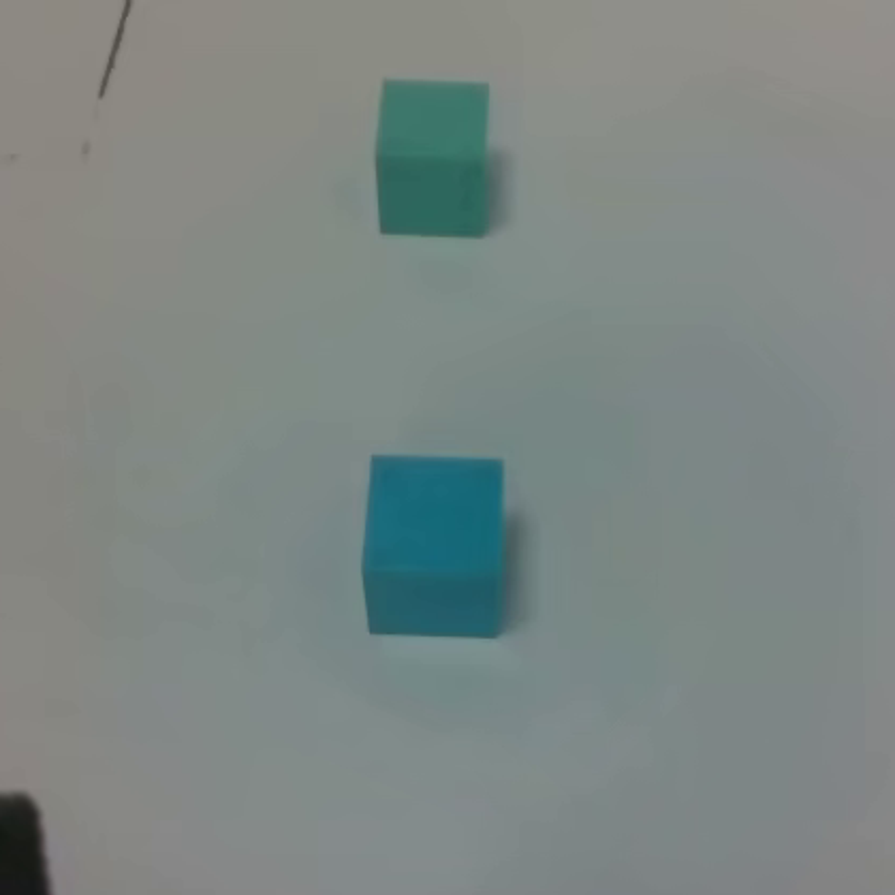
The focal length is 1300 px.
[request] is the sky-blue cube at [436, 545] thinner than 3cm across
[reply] nope
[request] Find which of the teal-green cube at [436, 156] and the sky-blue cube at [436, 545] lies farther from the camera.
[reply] the teal-green cube
